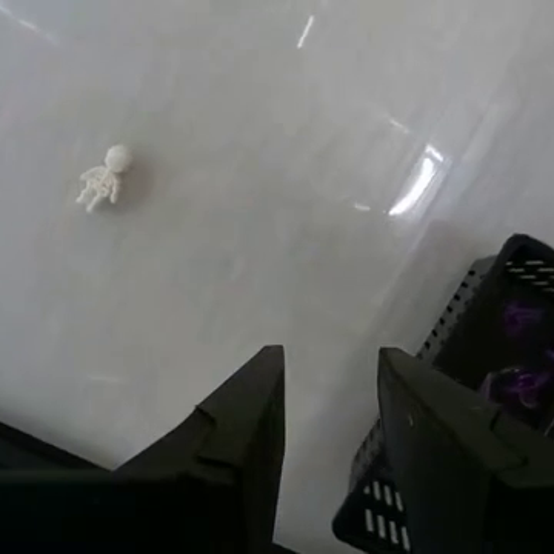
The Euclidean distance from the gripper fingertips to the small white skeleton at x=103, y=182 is 0.176 m.
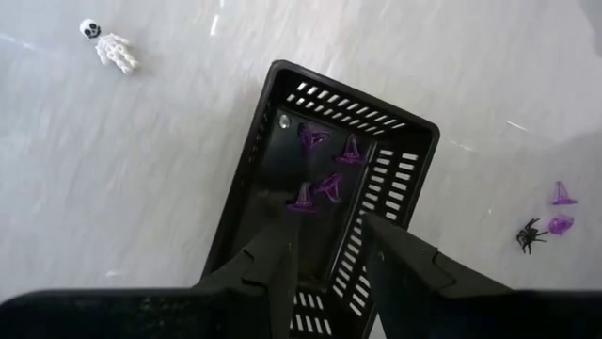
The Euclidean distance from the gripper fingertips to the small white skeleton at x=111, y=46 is 0.172 m.
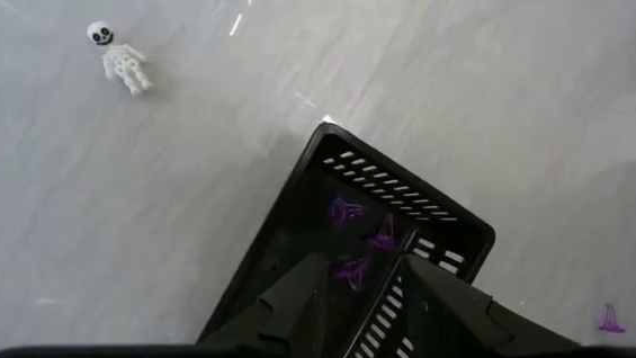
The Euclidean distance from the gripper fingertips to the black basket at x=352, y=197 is 0.113 m.
